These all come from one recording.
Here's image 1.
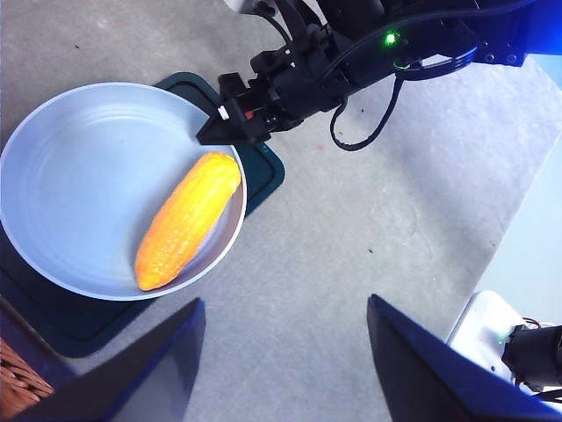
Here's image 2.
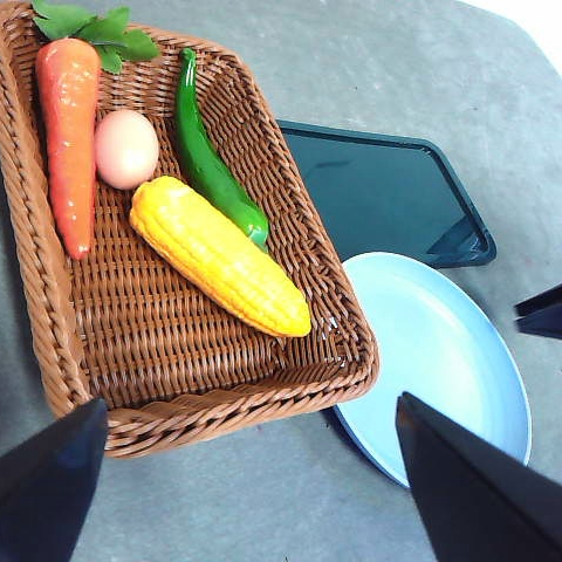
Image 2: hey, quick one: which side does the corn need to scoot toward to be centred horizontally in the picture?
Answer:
Right.
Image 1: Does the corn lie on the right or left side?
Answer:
Left.
